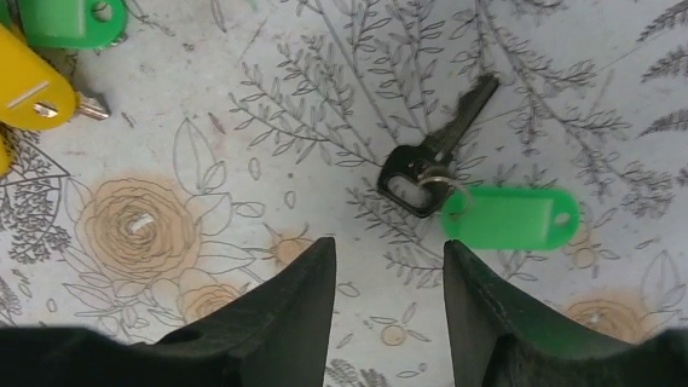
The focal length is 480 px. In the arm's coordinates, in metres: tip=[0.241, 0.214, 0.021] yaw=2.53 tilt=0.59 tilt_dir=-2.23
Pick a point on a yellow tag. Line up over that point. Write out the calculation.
Yellow tag: at (39, 100)
Spot straight below the gripper: (388, 230)
Gap right in the picture ~ -0.101 m
Gap up in the picture ~ 0.048 m
Picture right, in the arm's axes = (cos(yaw), sin(yaw)) = (cos(2.53), sin(2.53)) = (-0.819, 0.574)
Picture up, in the arm's axes = (-sin(yaw), cos(yaw)) = (-0.574, -0.819)
Move = gap right * picture right + gap up * picture up = -0.101 * (-0.819, 0.574) + 0.048 * (-0.574, -0.819) = (0.055, -0.097) m
Target = tip + move = (0.241, 0.214) + (0.055, -0.097) = (0.296, 0.117) m
Length of the move = sqrt(0.055**2 + (-0.097)**2) = 0.112 m
Lined up before the move (within 0.02 m)? 0.112 >= 0.02, so no
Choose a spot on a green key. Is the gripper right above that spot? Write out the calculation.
Green key: at (74, 9)
Spot straight below the gripper: (388, 230)
Gap right in the picture ~ -0.091 m
Gap up in the picture ~ 0.073 m
Picture right, in the arm's axes = (cos(yaw), sin(yaw)) = (cos(2.53), sin(2.53)) = (-0.819, 0.574)
Picture up, in the arm's axes = (-sin(yaw), cos(yaw)) = (-0.574, -0.819)
Move = gap right * picture right + gap up * picture up = -0.091 * (-0.819, 0.574) + 0.073 * (-0.574, -0.819) = (0.033, -0.112) m
Target = tip + move = (0.241, 0.214) + (0.033, -0.112) = (0.274, 0.102) m
Length of the move = sqrt(0.033**2 + (-0.112)**2) = 0.117 m
Lined up (within 0.02 m)? 0.117 >= 0.02, so no
